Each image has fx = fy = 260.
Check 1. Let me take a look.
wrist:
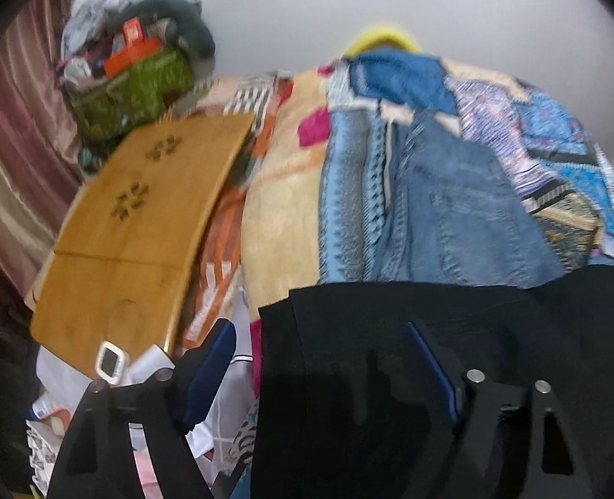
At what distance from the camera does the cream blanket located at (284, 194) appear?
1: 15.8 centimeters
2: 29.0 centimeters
2

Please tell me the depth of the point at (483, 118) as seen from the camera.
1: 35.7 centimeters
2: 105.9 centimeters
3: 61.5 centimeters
1

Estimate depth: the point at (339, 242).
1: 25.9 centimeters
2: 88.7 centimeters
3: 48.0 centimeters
1

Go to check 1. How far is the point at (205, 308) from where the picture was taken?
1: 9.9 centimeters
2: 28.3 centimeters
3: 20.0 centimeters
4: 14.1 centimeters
2

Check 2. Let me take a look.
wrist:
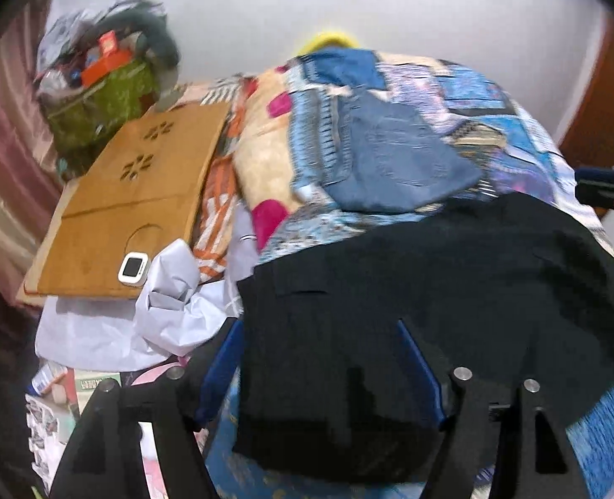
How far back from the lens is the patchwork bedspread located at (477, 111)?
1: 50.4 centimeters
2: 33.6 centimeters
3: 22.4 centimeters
1

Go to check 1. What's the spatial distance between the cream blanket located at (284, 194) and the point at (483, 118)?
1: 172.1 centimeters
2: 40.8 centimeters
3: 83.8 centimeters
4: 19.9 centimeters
2

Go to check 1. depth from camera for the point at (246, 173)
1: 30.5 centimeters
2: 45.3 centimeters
2

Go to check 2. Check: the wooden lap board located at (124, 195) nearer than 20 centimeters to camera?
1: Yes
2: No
2

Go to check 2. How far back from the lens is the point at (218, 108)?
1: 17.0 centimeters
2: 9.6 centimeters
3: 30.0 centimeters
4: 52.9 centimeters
4

